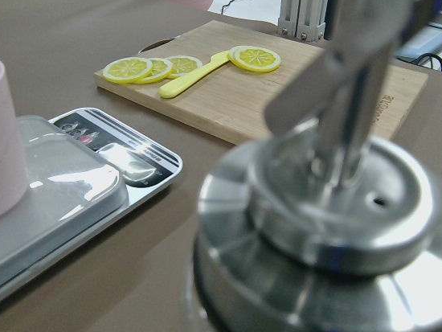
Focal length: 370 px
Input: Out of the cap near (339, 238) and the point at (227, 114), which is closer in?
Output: The nearer one is the cap near (339, 238).
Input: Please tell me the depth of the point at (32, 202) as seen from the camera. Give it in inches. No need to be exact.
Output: About 10 inches.
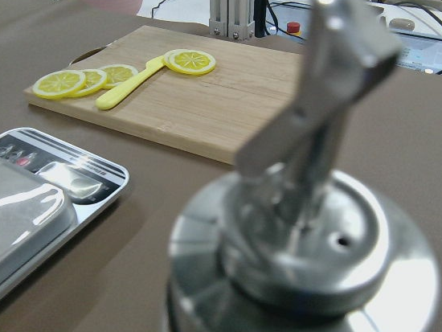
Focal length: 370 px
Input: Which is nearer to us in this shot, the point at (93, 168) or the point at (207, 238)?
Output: The closer one is the point at (207, 238).
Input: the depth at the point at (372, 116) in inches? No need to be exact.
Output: Estimated at 16 inches.
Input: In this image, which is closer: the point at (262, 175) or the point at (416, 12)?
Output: The point at (262, 175).
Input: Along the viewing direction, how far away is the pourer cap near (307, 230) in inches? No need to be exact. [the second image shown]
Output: 6 inches, roughly.
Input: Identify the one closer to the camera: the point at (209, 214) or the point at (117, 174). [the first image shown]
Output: The point at (209, 214) is nearer.
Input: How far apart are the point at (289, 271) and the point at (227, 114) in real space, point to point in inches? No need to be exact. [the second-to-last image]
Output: It comes to 11 inches.
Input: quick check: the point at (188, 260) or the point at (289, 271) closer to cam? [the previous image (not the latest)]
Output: The nearer one is the point at (289, 271).
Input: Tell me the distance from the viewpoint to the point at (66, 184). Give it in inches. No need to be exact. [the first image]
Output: Depth: 10 inches.
